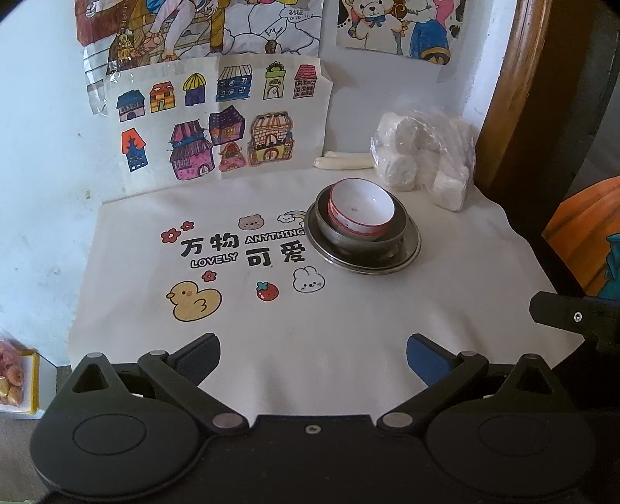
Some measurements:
**In an upside-down mirrored copy of this picture, flipped only top to bottom, which half holds the part of the flat metal plate located at x=411, y=252: left or right?
a. left b. right**
b. right

**To slide the flat metal plate located at x=411, y=252 toward the centre of the photo, which side of it should I push, right or left?
a. right b. left**
a. right

**From the camera's viewpoint, should the yellow duck located at x=194, y=301 be moved left or right to close the sideways gap to the white bunny located at x=308, y=280?
a. left b. right**
b. right

